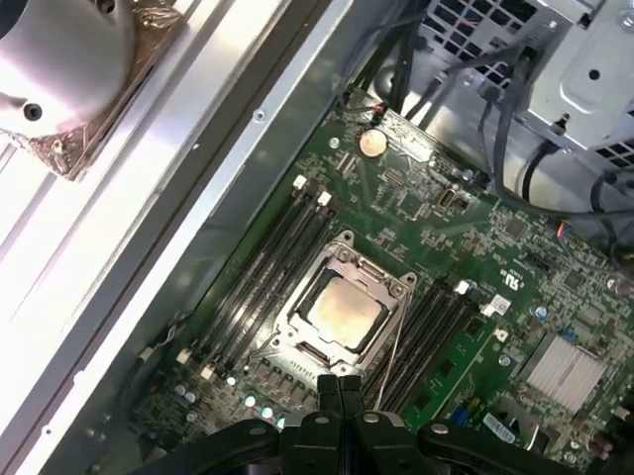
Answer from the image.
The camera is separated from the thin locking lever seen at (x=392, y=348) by 28.8cm.
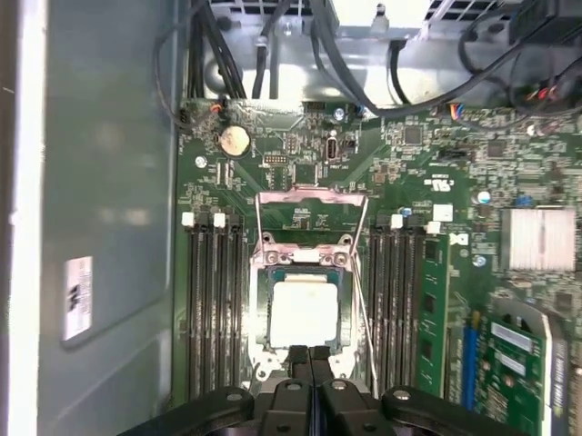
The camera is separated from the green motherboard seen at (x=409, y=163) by 25.0cm.
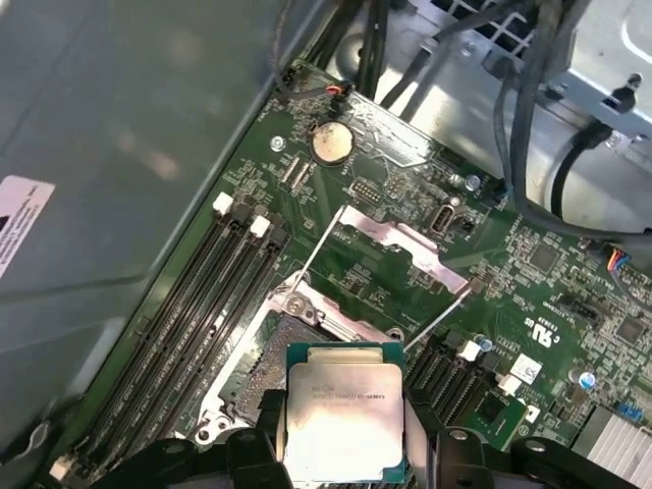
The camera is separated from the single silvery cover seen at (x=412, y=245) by 20.6cm.
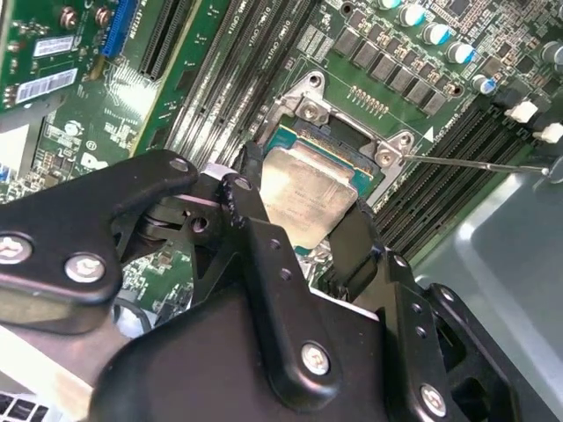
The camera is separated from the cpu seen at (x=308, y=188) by 14.1cm.
